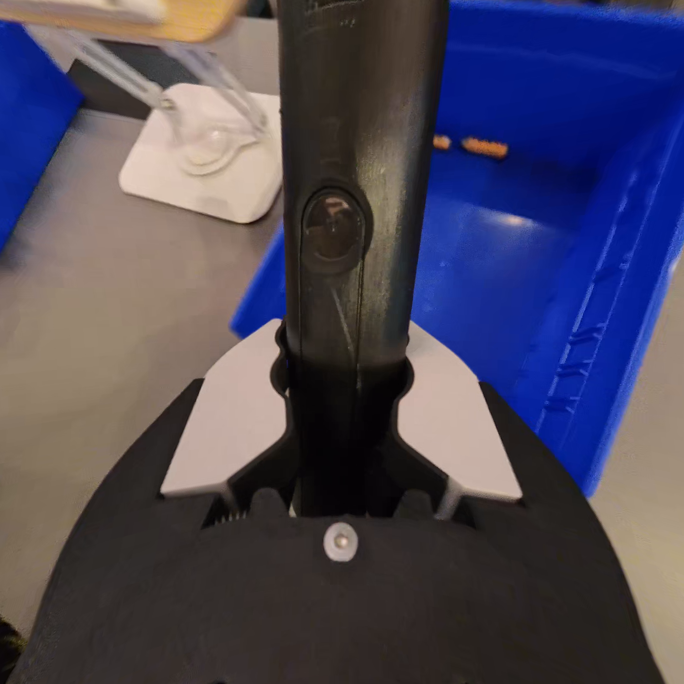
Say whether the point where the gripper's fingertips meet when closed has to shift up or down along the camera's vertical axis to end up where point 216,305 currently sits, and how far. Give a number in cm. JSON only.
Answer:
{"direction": "up", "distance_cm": 3.1}

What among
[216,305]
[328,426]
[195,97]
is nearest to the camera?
[328,426]

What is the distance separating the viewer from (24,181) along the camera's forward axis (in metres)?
0.394

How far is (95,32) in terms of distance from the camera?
0.643 feet

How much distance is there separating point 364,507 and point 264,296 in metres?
0.142

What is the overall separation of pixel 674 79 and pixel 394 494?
316mm

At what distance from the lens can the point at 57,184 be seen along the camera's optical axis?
0.400 meters

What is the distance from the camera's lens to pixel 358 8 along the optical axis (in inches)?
2.33

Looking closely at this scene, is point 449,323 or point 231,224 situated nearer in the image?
point 449,323

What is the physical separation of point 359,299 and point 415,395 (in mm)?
33

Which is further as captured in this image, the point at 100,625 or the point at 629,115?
the point at 629,115

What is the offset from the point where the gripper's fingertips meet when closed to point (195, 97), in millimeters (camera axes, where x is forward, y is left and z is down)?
(229, 190, -309)

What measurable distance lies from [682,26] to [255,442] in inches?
12.72

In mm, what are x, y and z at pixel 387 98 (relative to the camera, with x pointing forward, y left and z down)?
(65, -10, -55)

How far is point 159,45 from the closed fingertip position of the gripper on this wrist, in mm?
566

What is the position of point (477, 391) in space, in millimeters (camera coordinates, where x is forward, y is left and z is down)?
(88, -41, 15)

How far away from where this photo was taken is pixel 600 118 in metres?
0.225

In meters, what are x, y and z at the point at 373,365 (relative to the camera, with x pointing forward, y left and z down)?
(0.090, -0.010, 0.007)

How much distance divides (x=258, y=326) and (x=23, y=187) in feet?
1.548

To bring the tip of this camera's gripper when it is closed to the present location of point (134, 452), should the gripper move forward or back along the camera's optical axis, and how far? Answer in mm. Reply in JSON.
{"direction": "back", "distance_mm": 76}

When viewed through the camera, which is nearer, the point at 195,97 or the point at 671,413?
the point at 671,413

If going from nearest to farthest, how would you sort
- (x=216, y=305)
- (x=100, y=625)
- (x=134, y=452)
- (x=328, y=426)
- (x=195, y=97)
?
(x=100, y=625), (x=134, y=452), (x=328, y=426), (x=216, y=305), (x=195, y=97)

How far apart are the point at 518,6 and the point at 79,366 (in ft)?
1.679

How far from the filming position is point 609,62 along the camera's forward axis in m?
0.195

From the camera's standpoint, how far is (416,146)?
0.071 m

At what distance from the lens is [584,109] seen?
0.224 metres

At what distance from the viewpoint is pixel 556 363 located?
198 millimetres
